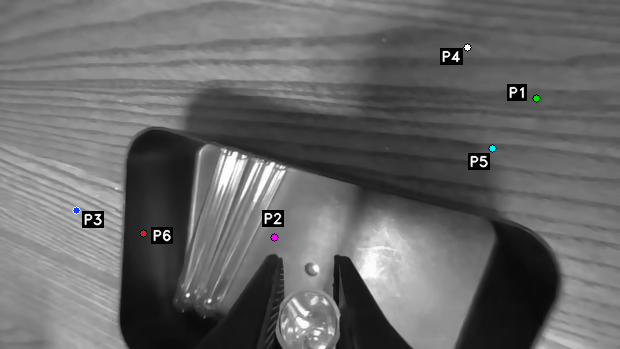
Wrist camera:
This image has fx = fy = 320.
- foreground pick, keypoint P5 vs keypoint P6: Keypoint P5
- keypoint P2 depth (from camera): 7.2 in
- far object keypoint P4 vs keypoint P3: Keypoint P3
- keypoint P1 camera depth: 5.2 in
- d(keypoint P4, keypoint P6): 7.3 in
